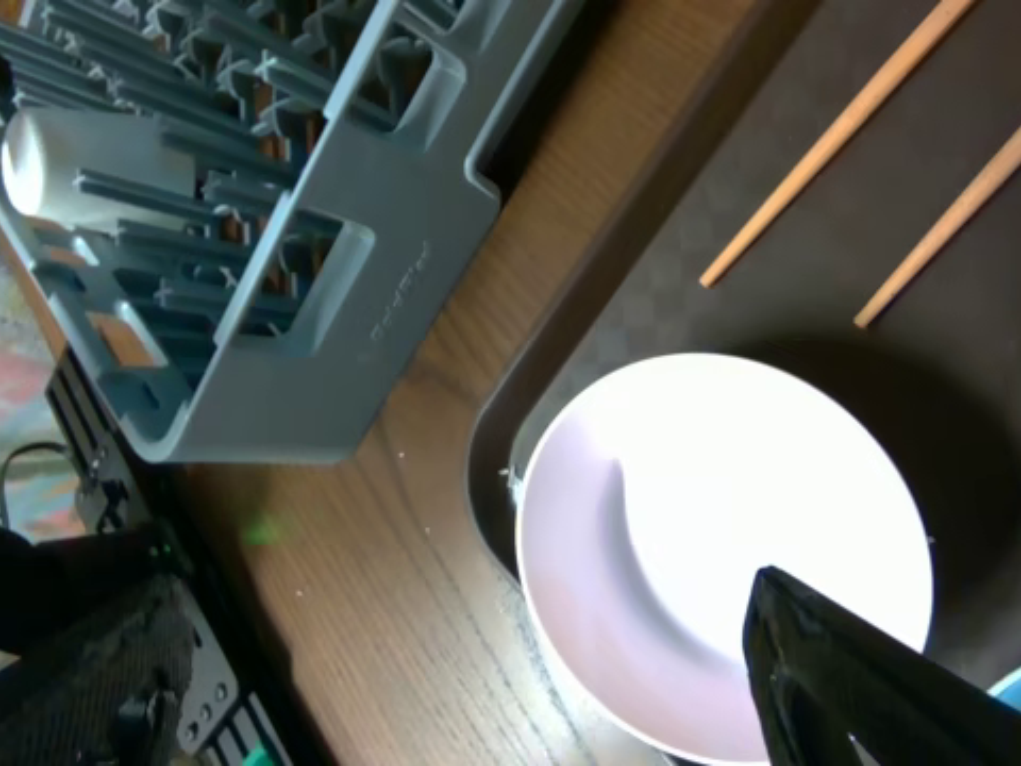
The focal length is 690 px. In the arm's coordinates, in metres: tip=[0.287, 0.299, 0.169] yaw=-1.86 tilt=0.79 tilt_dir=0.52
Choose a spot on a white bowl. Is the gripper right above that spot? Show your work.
White bowl: pixel (707, 475)
Spot straight below the gripper: (753, 519)
Error right in the image ≈ -0.015 m
Error up in the image ≈ 0.014 m
Image right, in the arm's axes = (cos(yaw), sin(yaw)) = (cos(-1.86), sin(-1.86)) = (-0.285, -0.958)
Image up, in the arm's axes = (-sin(yaw), cos(yaw)) = (0.958, -0.285)
Move = error right · image right + error up · image up = -0.015 · (-0.285, -0.958) + 0.014 · (0.958, -0.285) = (0.018, 0.010) m
Target = tip + move = (0.287, 0.299) + (0.018, 0.010) = (0.305, 0.309) m
Distance to move = √(0.018² + 0.010²) = 0.021 m
Lined up (within 0.02 m)? 0.021 ≥ 0.02, so no
